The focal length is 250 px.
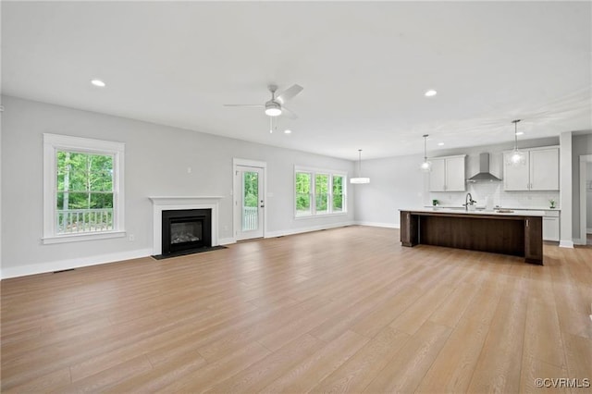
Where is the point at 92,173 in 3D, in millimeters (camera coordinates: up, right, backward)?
(436, -3756, -4648)

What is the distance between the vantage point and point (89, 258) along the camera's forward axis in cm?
450

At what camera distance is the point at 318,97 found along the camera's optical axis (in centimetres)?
391

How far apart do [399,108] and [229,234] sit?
15.9 feet

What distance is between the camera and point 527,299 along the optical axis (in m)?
2.93

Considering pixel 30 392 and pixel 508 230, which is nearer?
pixel 30 392

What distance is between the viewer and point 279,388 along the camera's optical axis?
5.22 ft

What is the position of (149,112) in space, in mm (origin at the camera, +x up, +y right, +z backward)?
(1554, -2692, -4613)

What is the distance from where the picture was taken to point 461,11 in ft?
6.85

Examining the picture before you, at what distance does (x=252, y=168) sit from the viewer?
23.6 ft

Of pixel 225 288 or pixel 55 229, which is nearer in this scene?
pixel 225 288

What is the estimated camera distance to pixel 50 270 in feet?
13.5

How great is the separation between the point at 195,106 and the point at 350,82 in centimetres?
263

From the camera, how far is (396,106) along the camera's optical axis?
4.31 m

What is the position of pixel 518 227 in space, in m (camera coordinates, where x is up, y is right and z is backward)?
(-0.61, 4.41, -4.98)

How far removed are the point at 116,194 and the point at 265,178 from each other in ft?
11.9

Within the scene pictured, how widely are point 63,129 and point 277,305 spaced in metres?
4.65

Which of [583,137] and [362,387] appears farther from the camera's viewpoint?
[583,137]

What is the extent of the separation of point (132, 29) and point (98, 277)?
3487 millimetres

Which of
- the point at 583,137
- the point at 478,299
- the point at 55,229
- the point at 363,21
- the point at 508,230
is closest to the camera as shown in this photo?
the point at 363,21

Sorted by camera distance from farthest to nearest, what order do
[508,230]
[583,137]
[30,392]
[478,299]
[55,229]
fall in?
[583,137] → [508,230] → [55,229] → [478,299] → [30,392]

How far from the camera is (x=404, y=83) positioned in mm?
3410

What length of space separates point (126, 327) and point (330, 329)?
1.92 meters
